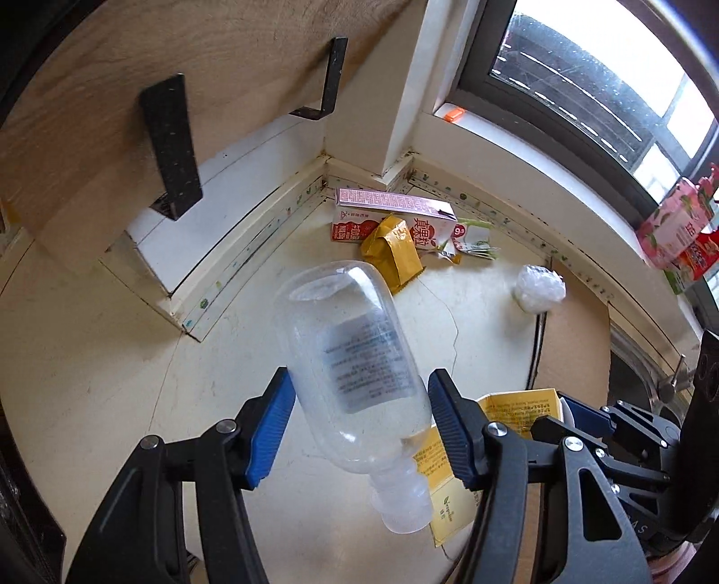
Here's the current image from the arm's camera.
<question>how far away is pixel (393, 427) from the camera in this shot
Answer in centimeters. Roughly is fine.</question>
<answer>10 cm.</answer>
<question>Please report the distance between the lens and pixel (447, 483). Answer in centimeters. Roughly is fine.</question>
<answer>15 cm.</answer>
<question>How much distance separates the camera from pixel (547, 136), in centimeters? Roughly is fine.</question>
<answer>33 cm.</answer>
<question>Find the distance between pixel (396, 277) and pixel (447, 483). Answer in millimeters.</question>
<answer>192 mm.</answer>
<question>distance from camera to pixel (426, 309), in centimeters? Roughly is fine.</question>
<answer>29 cm.</answer>
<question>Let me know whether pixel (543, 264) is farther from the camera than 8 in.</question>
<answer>Yes.</answer>
